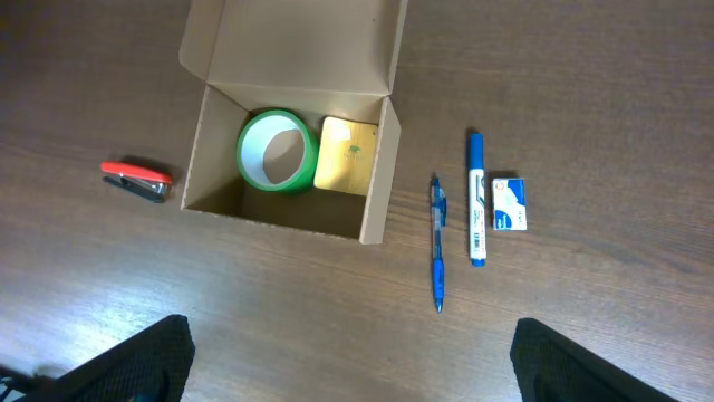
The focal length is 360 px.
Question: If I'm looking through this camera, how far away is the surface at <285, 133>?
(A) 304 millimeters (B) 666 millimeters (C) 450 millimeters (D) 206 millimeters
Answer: C

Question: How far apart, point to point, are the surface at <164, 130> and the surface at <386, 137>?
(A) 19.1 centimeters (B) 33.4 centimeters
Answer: B

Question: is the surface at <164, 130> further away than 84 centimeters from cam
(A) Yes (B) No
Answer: B

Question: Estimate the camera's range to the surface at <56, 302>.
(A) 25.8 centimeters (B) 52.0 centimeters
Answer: B

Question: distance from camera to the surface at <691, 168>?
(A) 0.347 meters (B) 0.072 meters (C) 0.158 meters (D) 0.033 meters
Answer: A

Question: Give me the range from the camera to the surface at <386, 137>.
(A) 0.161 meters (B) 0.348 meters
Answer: B

